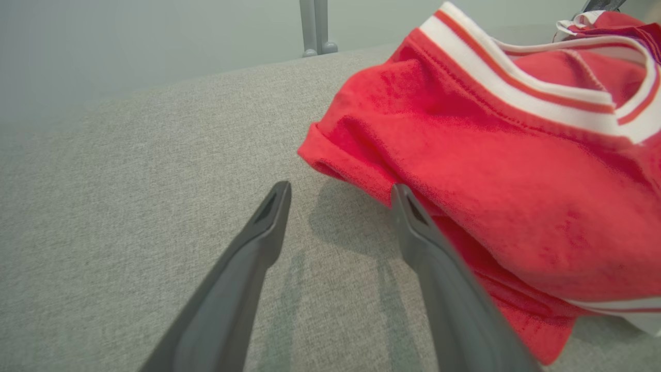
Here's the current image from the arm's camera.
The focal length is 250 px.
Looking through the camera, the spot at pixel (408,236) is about 7.9 centimetres away.
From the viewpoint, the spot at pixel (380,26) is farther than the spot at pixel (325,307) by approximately 49.5 centimetres.
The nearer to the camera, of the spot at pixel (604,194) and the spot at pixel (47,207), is the spot at pixel (604,194).
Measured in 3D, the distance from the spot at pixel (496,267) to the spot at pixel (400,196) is 6.4 centimetres.
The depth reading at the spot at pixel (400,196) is 9.1 centimetres.
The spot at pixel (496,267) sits 11.2 centimetres from the camera.
